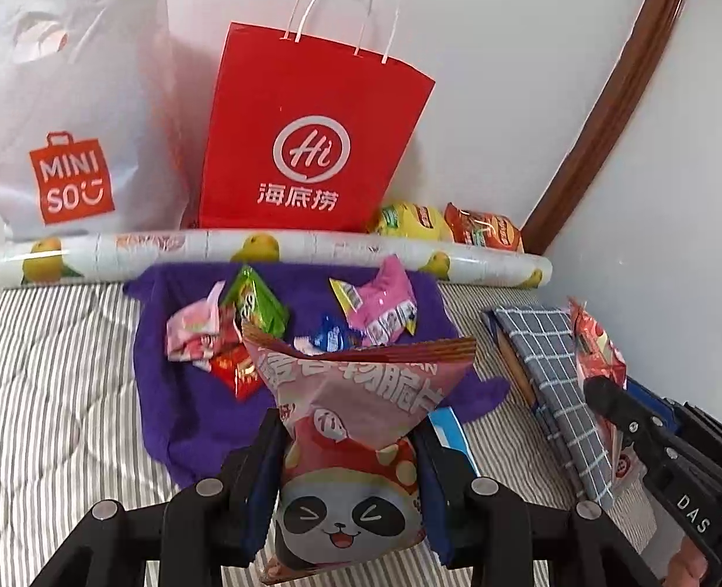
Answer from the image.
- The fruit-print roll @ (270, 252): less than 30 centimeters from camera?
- Nope.
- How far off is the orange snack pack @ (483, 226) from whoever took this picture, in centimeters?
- 64.0 centimeters.
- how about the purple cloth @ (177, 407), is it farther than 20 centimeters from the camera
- Yep.
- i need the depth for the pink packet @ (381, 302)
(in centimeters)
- 38.9 centimeters.
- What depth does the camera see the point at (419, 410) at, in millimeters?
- 96 millimeters.
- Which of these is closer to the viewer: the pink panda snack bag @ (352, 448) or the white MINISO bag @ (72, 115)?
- The pink panda snack bag.
